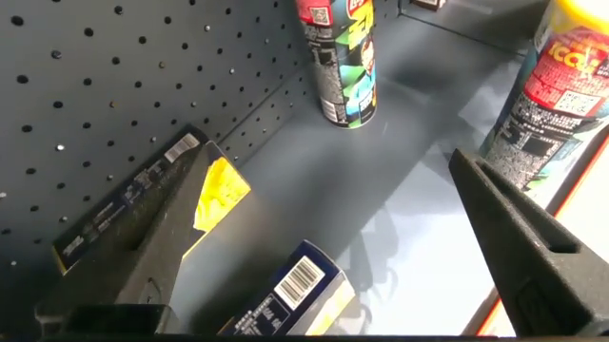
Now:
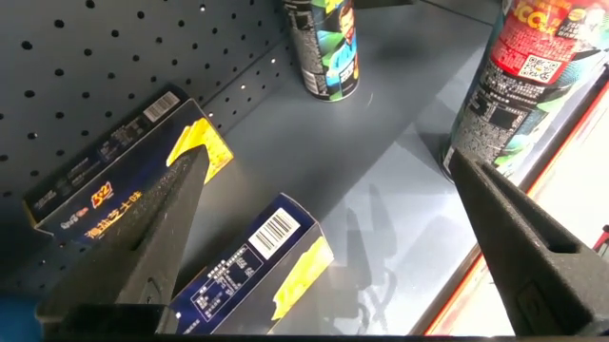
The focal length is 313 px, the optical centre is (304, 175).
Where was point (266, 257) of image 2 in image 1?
[293, 308]
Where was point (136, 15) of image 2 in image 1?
[157, 66]
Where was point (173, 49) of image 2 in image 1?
[192, 93]
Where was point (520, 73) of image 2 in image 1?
[555, 107]
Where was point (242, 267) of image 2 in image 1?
[269, 318]
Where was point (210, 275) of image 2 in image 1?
[238, 326]
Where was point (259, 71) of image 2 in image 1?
[273, 104]
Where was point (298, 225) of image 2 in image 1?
[323, 274]
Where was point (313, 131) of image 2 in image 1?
[332, 162]
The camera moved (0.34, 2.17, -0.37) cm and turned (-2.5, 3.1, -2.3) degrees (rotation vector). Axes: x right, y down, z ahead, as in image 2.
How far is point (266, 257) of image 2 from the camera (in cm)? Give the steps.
Same point in image 1: (293, 308)
Lens distortion: small
With the camera's turn undone = (293, 308) rotated by (2.5, -3.1, 2.3) degrees = (271, 292)
Shift in y = 292 - 257 = 35 px
Pixels from centre = 292 - 175 = 117 px
Depth = (focal length * move down - pixels from centre * move ahead) / shift = (313 * 2.17 - 117 * (-0.37)) / 35 = (679.21 - (-43.29)) / 35 = 722.5 / 35 = 20.6 cm
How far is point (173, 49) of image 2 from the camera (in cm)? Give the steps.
Same point in image 1: (192, 93)
Lens distortion: small
With the camera's turn undone = (192, 93) rotated by (2.5, -3.1, 2.3) degrees = (175, 71)
Shift in y = 71 - 49 = 22 px
Pixels from centre = 71 - 175 = -104 px
Depth = (focal length * move down - pixels from centre * move ahead) / shift = (313 * 2.17 - (-104) * (-0.37)) / 22 = (679.21 - 38.48) / 22 = 640.73 / 22 = 29.1 cm
